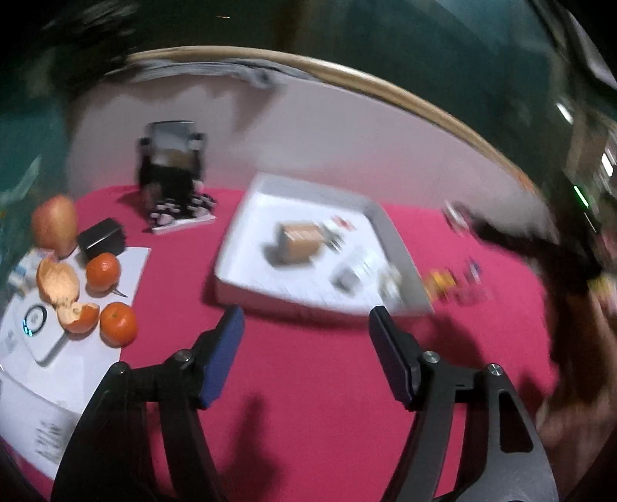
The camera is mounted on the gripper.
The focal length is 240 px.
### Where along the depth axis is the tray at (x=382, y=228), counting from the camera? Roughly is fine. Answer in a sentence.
It's 433mm away.

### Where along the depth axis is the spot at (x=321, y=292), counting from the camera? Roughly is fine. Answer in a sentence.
It's 291mm away.

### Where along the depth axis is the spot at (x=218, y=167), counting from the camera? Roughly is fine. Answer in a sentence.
It's 426mm away.

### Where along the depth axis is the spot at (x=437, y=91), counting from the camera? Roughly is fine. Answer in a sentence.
It's 637mm away.

